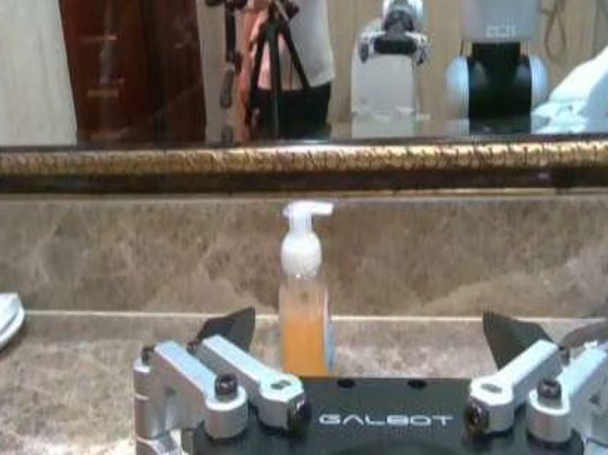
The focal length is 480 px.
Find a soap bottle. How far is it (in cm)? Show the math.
Position in the image: (304, 309)
Edge pixels: (279, 288), (326, 288)
Span in pixels = 326 - 279 = 47 px
True span: about 4.8 cm
Distance from the camera = focal length * true span / span in pixels = 480 * 4.8 / 47 = 49.0 cm
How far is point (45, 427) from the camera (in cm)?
47.8
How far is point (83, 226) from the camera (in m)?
0.622
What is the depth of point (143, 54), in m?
1.873
